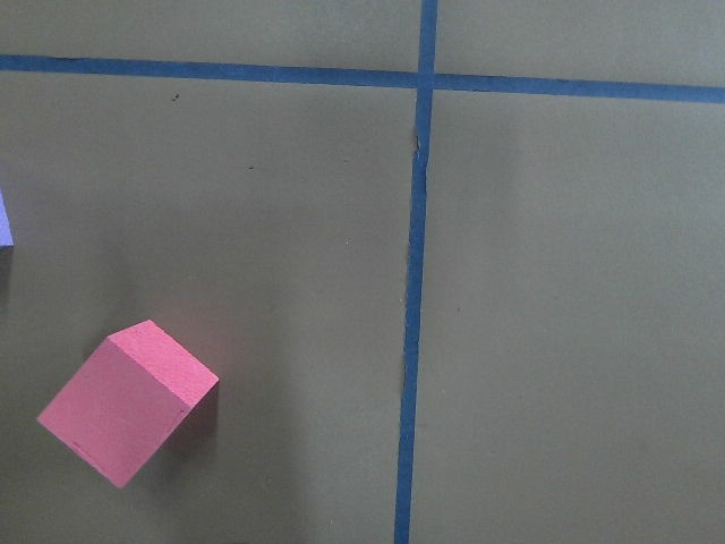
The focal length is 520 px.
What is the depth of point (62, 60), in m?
0.33
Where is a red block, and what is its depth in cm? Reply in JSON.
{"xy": [139, 384], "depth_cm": 28.3}
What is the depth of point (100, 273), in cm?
33.9
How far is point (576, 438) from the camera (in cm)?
35.0
